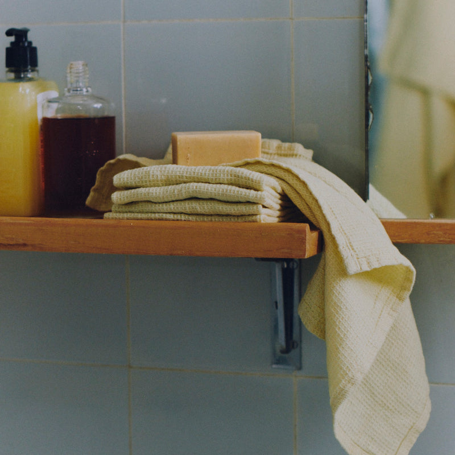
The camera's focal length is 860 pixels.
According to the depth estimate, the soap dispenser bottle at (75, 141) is 0.841 m from the camera.
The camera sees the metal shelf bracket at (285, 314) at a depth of 0.907 m.
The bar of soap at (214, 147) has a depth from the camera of 0.797 m.
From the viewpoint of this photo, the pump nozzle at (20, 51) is 0.836 m away.
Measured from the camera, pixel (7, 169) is 0.822 m away.
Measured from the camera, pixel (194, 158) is 0.797 m away.
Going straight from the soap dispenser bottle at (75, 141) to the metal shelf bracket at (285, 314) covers 0.280 m.
